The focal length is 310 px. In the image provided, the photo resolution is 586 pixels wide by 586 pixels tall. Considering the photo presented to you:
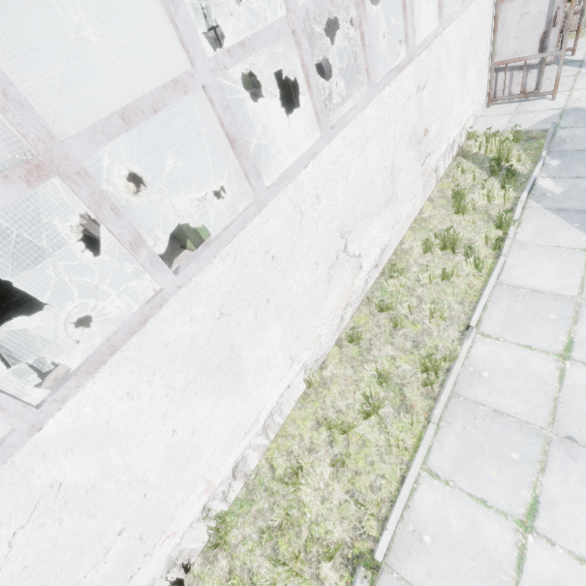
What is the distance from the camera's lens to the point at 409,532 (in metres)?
3.22

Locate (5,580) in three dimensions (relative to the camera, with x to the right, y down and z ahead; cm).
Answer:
(-202, 201, 222)

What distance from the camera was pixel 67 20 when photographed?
15.0 metres

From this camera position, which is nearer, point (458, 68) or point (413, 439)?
point (413, 439)

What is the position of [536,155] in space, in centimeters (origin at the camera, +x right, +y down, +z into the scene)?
(518, -293, 652)

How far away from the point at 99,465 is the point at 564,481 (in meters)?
4.30

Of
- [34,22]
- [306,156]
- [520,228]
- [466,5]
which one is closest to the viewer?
[306,156]

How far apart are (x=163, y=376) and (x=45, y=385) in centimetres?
596

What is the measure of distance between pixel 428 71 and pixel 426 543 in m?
6.87

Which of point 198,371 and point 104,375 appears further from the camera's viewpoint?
point 198,371

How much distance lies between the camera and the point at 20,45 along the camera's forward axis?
46.1 ft

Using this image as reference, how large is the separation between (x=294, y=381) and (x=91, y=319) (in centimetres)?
629

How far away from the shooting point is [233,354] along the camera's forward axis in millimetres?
3392

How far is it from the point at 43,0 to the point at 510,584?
2097 cm

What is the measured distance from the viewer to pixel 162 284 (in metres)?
2.61

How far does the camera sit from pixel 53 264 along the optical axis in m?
11.5

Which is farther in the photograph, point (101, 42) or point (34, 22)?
point (101, 42)

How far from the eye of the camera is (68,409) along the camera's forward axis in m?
2.25

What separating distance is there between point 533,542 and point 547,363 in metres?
1.95

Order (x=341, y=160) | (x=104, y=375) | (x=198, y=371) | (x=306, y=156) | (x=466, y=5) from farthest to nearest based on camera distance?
(x=466, y=5)
(x=341, y=160)
(x=306, y=156)
(x=198, y=371)
(x=104, y=375)

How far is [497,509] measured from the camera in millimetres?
3100

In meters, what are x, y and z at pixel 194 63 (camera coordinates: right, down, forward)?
(-0.76, -1.78, 2.38)

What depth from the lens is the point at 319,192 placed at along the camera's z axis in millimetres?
3851
